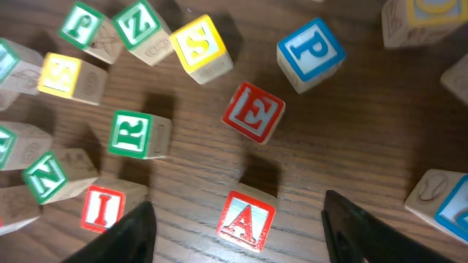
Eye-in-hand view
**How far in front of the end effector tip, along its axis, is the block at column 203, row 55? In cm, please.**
Approx. 8.8 cm.

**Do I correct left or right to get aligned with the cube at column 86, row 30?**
Left.

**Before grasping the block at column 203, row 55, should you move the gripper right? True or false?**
False.

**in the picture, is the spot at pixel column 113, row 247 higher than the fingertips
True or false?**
False.

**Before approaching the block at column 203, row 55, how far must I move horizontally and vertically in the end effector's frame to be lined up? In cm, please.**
Left by 1.9 cm; up by 5.1 cm.

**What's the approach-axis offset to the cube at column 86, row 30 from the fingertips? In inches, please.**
Approx. 4.5 in.

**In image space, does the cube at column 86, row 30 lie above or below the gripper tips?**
Above.

